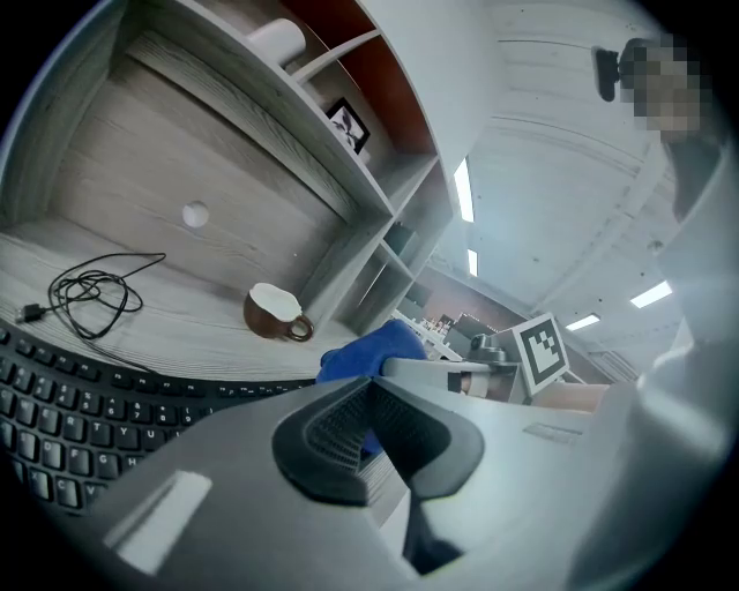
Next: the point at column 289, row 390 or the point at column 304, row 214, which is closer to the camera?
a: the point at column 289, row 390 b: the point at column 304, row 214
a
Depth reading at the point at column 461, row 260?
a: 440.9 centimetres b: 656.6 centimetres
a
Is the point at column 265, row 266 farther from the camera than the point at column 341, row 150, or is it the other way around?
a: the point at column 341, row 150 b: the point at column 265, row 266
b
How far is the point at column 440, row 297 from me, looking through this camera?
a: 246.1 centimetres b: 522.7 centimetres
b
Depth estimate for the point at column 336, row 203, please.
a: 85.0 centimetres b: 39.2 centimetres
b
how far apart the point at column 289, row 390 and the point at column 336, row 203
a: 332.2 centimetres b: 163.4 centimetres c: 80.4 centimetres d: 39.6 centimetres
d
